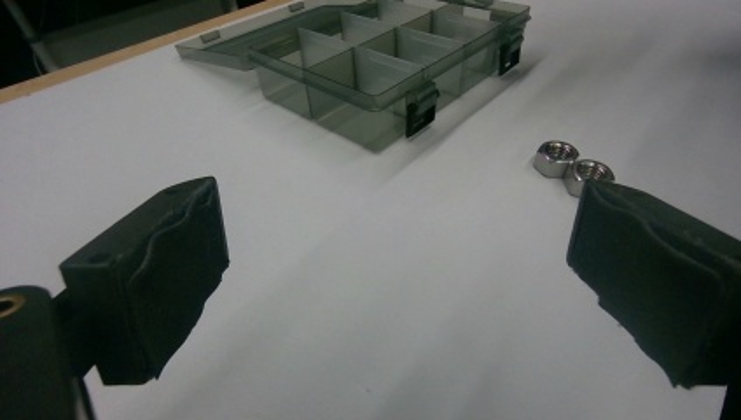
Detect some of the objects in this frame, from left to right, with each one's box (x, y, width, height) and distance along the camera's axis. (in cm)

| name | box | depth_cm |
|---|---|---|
| gray plastic compartment box | [177, 0, 353, 152] | 26.8 |
| silver metal nut | [533, 140, 45, 38] | 22.1 |
| silver metal nut | [563, 159, 52, 39] | 21.2 |

